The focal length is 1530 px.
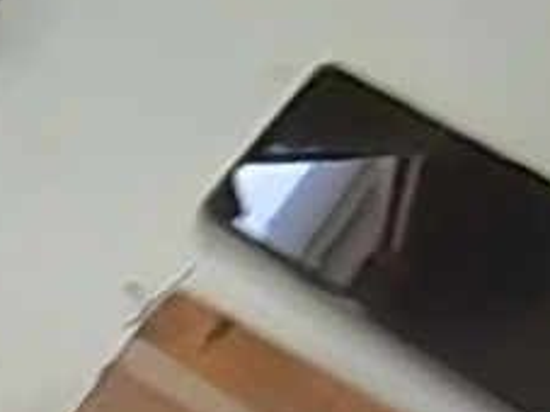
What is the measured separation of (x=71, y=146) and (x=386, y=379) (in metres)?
0.13

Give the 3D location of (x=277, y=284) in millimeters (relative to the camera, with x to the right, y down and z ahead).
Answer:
(1, 24, 474)

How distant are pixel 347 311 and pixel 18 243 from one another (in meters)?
0.11

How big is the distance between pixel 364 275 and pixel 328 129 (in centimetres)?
5.3

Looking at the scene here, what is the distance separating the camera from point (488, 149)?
493 mm

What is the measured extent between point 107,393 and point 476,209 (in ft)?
0.42

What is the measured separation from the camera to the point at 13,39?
53.0 cm

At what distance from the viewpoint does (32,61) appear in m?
0.52

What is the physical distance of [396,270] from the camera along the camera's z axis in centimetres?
47.1

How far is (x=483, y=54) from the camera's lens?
53.0 centimetres

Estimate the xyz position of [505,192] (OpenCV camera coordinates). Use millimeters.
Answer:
(73, -4, 483)

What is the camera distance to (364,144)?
0.49m

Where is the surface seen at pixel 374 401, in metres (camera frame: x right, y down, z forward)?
(0.029, 0.058, 0.451)

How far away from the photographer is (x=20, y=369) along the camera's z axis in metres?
0.47

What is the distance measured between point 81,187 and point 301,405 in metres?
0.10

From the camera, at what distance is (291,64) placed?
53.1 centimetres

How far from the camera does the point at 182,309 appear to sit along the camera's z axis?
469 mm

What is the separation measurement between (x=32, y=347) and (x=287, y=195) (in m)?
0.09
